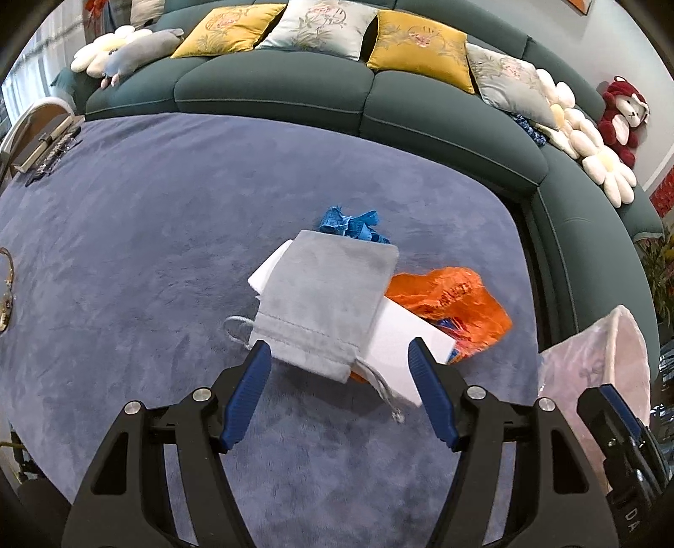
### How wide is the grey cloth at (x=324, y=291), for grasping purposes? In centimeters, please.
7.3 centimeters

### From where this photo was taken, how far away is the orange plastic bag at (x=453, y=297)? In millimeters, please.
201 millimeters

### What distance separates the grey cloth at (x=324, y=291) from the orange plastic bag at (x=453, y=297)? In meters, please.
0.112 meters

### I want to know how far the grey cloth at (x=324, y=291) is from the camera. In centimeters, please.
16.2 centimeters

